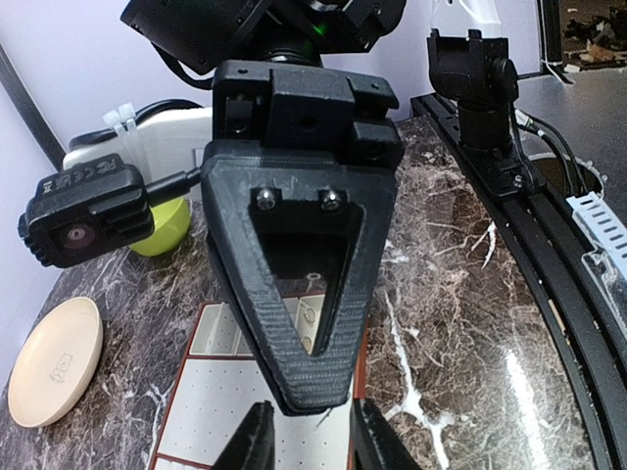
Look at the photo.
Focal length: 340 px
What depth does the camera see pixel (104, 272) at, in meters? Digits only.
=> 0.471
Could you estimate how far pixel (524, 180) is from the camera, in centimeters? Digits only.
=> 29.3
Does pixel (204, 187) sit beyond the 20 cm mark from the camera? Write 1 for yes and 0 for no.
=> 0
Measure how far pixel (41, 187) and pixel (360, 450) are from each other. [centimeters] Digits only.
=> 13.9
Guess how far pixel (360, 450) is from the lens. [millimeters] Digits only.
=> 75
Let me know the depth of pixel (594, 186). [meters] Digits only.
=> 0.264
